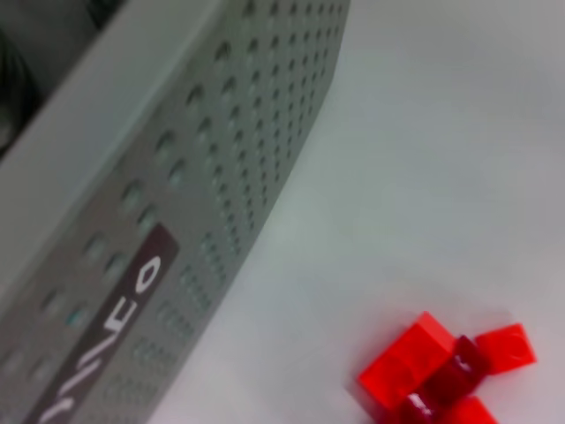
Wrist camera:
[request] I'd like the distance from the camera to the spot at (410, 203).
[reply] Its depth is about 9.1 in.
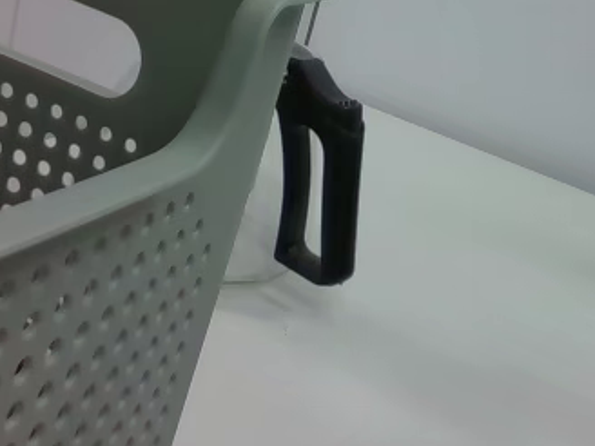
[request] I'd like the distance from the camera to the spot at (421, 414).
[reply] Its depth is about 19.4 in.
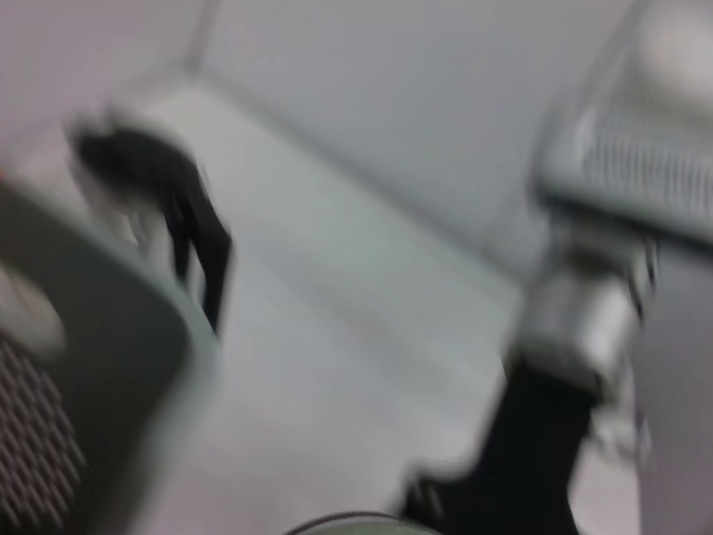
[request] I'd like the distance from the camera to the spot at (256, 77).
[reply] Its depth is about 34.3 in.
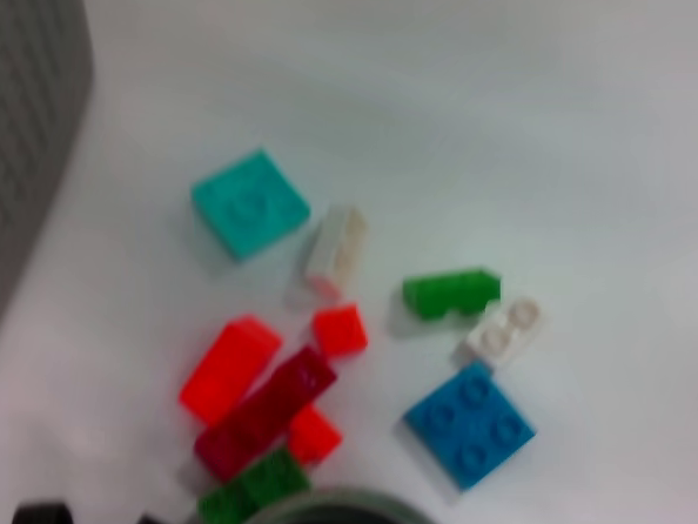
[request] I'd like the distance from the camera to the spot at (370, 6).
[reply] Its depth is about 12.8 in.
